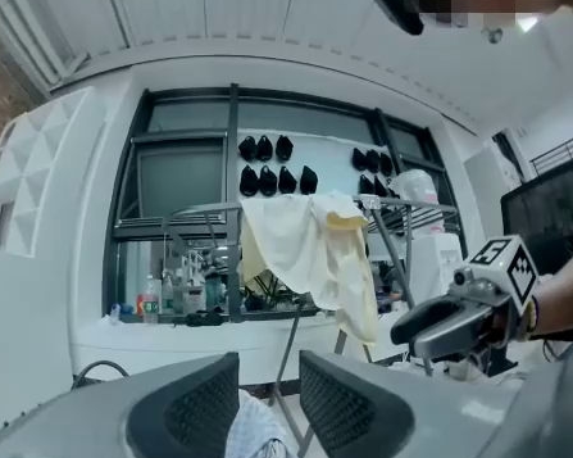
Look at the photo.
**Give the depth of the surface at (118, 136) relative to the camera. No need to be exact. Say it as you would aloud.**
Four feet.

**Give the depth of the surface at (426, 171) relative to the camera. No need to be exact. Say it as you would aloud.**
Seven feet.

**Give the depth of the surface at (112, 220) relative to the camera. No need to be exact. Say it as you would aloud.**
Four feet.

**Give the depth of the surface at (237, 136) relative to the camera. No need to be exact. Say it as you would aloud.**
Six feet.

